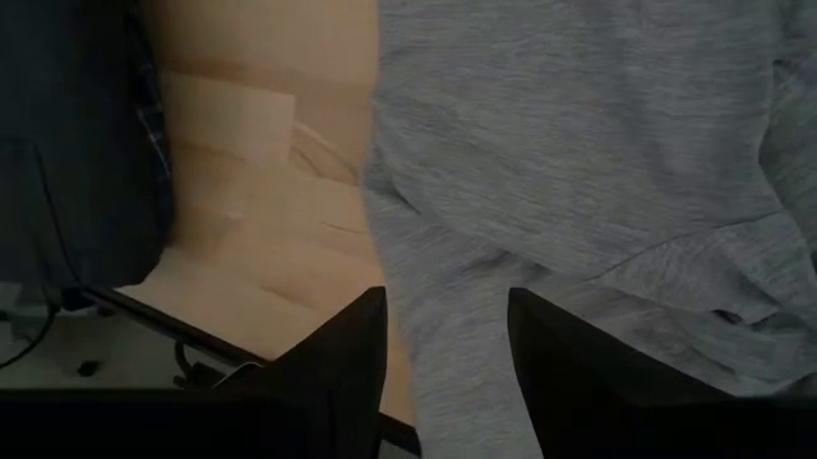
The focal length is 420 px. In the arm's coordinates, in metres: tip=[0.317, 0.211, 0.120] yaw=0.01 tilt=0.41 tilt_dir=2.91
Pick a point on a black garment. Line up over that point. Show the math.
Black garment: pixel (83, 196)
Going straight down, the gripper lands at: (521, 211)
Offset right in the image ≈ -0.259 m
Offset up in the image ≈ 0.001 m
Image right, in the arm's axes = (cos(yaw), sin(yaw)) = (cos(0.01), sin(0.01)) = (1.000, 0.010)
Image up, in the arm's axes = (-sin(yaw), cos(yaw)) = (-0.010, 1.000)
Move = offset right × image right + offset up × image up = -0.259 × (1.000, 0.010) + 0.001 × (-0.010, 1.000) = (-0.259, -0.002) m
New position = tip + move = (0.317, 0.211) + (-0.259, -0.002) = (0.058, 0.209) m
Length of the move = √((-0.259)² + (-0.002)²) = 0.259 m
Lined up already (within 0.02 m)? 0.259 ≥ 0.02, so no
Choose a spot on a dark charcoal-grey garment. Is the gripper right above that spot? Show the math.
Dark charcoal-grey garment: pixel (585, 119)
Going straight down, the gripper lands at: (521, 211)
Offset right in the image ≈ 0.026 m
Offset up in the image ≈ 0.047 m
Image right, in the arm's axes = (cos(yaw), sin(yaw)) = (cos(0.01), sin(0.01)) = (1.000, 0.010)
Image up, in the arm's axes = (-sin(yaw), cos(yaw)) = (-0.010, 1.000)
Move = offset right × image right + offset up × image up = 0.026 × (1.000, 0.010) + 0.047 × (-0.010, 1.000) = (0.026, 0.047) m
New position = tip + move = (0.317, 0.211) + (0.026, 0.047) = (0.343, 0.258) m
Length of the move = √(0.026² + 0.047²) = 0.054 m
Lined up (within 0.02 m)? 0.054 ≥ 0.02, so no
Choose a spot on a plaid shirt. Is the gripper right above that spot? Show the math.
Plaid shirt: pixel (146, 94)
Going straight down, the gripper lands at: (521, 211)
Offset right in the image ≈ -0.262 m
Offset up in the image ≈ 0.064 m
Image right, in the arm's axes = (cos(yaw), sin(yaw)) = (cos(0.01), sin(0.01)) = (1.000, 0.010)
Image up, in the arm's axes = (-sin(yaw), cos(yaw)) = (-0.010, 1.000)
Move = offset right × image right + offset up × image up = -0.262 × (1.000, 0.010) + 0.064 × (-0.010, 1.000) = (-0.263, 0.061) m
New position = tip + move = (0.317, 0.211) + (-0.263, 0.061) = (0.054, 0.272) m
Length of the move = √((-0.263)² + 0.061²) = 0.270 m
Lined up (within 0.02 m)? 0.270 ≥ 0.02, so no
